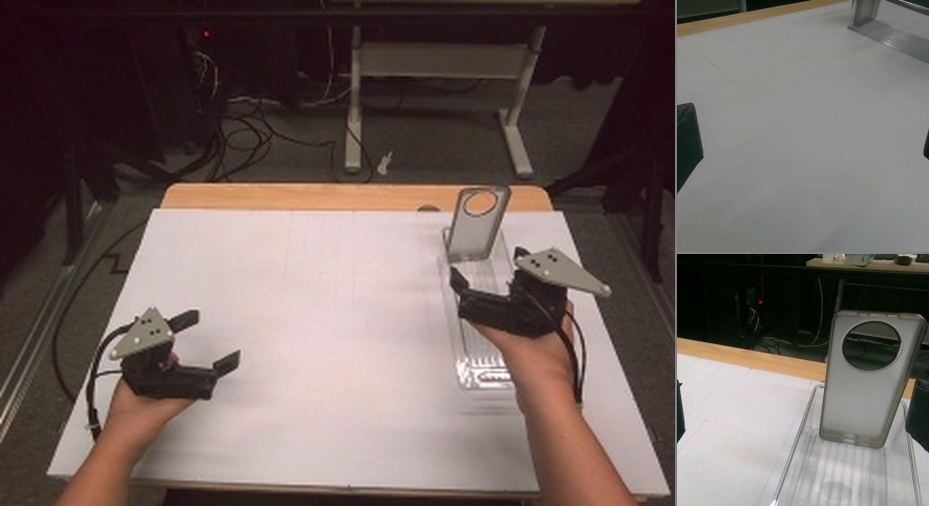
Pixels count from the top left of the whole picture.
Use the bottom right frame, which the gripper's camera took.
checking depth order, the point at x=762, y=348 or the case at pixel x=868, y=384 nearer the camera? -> case at pixel x=868, y=384
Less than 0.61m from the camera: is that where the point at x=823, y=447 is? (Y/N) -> Y
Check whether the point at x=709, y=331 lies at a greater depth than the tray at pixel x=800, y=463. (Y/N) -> Y
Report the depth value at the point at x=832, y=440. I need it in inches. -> 11.8
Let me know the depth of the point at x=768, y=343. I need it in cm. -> 206.4
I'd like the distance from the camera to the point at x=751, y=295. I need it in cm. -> 197.3
